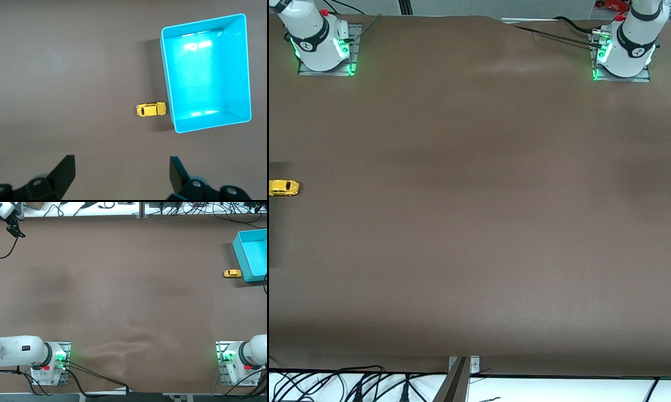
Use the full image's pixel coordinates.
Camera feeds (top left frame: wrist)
the car near (151, 109) camera depth	0.574 m
the bin near (168, 75) camera range	0.500 m
point (176, 79) camera distance	0.587 m
distance point (61, 62) to the car near (151, 109)	0.361 m
the bin near (168, 75) to point (135, 167) straight line	0.384 m
est. distance point (135, 67) to point (162, 118)	0.214 m
camera-to-point (135, 167) distance	0.637 m
